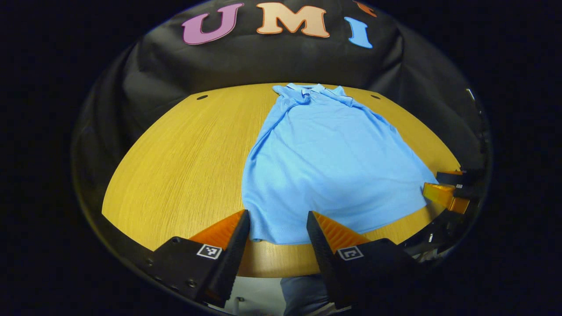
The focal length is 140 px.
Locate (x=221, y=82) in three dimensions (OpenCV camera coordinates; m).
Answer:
(-0.286, -0.430, 0.544)

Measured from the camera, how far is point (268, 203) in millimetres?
158

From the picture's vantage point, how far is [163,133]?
0.28 m

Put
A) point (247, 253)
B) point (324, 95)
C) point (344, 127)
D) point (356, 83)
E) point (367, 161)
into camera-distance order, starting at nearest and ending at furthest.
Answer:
point (247, 253) < point (367, 161) < point (344, 127) < point (324, 95) < point (356, 83)

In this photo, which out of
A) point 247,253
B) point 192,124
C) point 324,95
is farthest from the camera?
point 324,95

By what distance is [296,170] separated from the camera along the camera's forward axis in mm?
194

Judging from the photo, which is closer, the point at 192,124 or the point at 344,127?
the point at 344,127

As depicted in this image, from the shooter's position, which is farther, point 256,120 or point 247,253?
point 256,120

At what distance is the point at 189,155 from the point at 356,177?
0.924ft

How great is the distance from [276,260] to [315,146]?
197mm

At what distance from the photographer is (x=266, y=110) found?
33.7 cm

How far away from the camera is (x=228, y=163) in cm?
20.3

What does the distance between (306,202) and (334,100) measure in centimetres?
39.0

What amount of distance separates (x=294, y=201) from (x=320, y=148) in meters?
0.11

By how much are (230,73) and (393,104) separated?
81.0 centimetres

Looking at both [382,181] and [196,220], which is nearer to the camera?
[196,220]

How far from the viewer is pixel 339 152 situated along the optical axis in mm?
219

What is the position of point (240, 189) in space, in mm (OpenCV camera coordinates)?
(-51, 44, 172)

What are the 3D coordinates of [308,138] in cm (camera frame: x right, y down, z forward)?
(5.1, -4.4, 24.6)

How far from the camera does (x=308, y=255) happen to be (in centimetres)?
11.1

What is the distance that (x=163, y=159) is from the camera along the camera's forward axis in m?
0.21

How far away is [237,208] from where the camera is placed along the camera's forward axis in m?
0.15

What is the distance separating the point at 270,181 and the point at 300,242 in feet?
0.31
